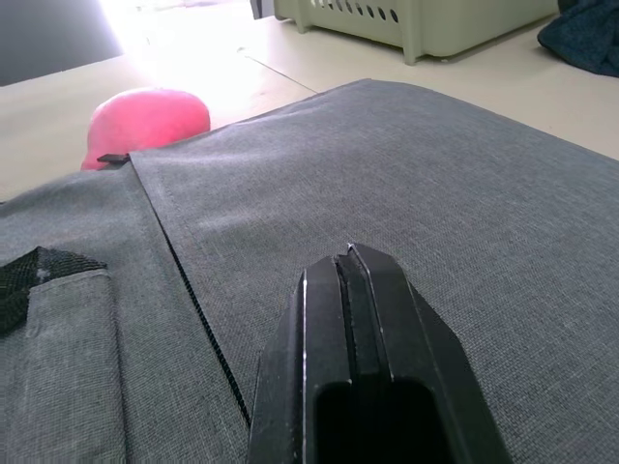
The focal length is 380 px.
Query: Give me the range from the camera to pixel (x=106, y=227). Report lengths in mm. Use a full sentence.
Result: Along the camera's viewing axis, pixel (x=106, y=227) is 150 mm out.
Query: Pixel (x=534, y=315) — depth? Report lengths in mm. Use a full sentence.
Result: Pixel (x=534, y=315) appears at a camera distance of 93 mm.
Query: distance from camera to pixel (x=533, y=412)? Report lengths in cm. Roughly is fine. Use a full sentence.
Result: Pixel (x=533, y=412) appears at a camera distance of 8 cm.
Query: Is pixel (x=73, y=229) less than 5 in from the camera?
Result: no
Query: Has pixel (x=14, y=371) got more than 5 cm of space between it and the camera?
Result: yes
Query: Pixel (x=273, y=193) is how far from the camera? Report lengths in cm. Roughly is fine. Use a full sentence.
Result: The depth of pixel (x=273, y=193) is 14 cm.
